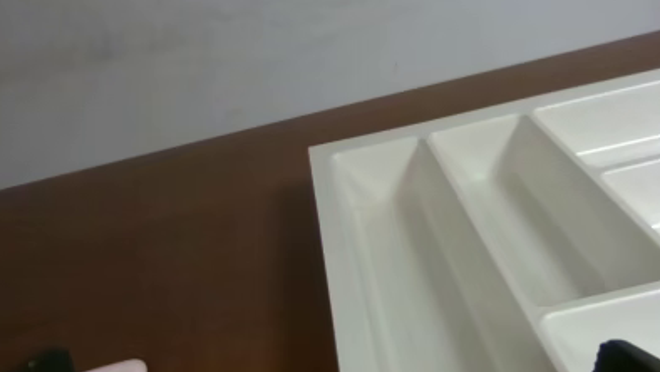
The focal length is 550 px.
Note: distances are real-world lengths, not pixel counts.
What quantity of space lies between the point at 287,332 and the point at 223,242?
0.125 meters

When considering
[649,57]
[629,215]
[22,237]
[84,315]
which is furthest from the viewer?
[649,57]

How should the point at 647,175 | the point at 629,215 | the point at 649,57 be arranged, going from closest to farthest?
1. the point at 629,215
2. the point at 647,175
3. the point at 649,57

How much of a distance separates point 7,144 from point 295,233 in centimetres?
38.5

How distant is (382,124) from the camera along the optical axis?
56.2 cm

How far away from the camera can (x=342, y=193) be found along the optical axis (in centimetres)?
40.0

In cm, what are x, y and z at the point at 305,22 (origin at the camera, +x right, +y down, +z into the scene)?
(-2.6, -17.6, 58.4)

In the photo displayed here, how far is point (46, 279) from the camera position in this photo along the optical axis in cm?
44.9

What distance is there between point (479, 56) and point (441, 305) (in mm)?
382

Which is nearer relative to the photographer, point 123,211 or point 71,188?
point 123,211

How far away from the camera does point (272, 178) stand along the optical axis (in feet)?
1.692

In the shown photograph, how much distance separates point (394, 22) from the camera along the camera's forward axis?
595mm

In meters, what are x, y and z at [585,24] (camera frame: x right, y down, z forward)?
(0.297, -0.188, 0.622)

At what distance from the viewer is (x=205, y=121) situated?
62.1cm

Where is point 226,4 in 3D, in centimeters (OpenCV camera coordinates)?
(-10.7, -18.9, 56.6)

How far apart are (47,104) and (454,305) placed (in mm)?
490

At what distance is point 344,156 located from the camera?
43.1 centimetres

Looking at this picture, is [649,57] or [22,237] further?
[649,57]

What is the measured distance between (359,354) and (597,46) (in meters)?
0.532

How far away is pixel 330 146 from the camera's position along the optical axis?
0.445 meters

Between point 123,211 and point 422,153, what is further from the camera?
point 123,211

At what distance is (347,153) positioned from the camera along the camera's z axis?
1.414 ft

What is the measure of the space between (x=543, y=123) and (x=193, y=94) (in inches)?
14.75
